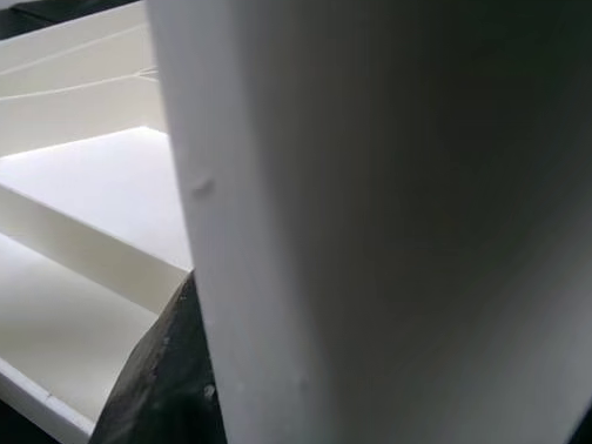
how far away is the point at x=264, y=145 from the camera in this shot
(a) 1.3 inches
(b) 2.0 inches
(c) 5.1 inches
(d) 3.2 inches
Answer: (b)
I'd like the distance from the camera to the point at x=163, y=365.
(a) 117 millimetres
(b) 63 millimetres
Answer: (b)
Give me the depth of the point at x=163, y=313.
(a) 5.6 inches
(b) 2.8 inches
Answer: (b)
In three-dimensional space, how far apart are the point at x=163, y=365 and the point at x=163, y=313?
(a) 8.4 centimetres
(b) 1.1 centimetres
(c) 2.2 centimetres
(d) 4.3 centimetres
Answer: (b)
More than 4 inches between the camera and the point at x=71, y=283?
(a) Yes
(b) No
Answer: (a)
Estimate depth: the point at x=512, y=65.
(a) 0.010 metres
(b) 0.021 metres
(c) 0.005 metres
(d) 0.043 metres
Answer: (d)
